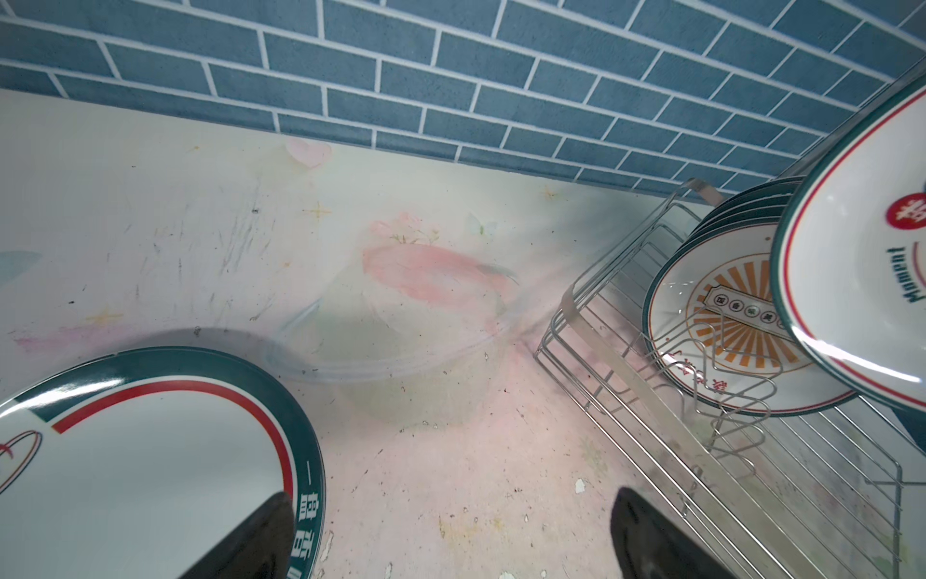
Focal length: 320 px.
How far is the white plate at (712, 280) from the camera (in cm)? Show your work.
Real size ≈ 17.0 cm
Edges: (692, 242), (773, 414)
Size in the image = sqrt((773 - 692)^2 + (414 - 242)^2) = 190 px
Distance = focal length * real size / size in the image = 320 * 17.0 / 190 = 28.6 cm
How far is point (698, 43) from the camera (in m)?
0.401
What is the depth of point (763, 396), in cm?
30.6
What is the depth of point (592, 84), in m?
0.427
